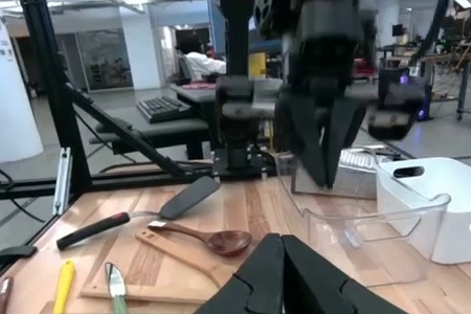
<question>If this photo were printed on thin paper and viewed through the back against a light, would the wooden spoon near x=226, y=242 appear to the right or left of the green-handled knife near x=115, y=278?
1) right
2) left</question>
<answer>2</answer>
<question>If the gripper moved right, as seen from its wrist camera, would that carry it toward the green-handled knife near x=115, y=278?
1) no
2) yes</question>
<answer>1</answer>
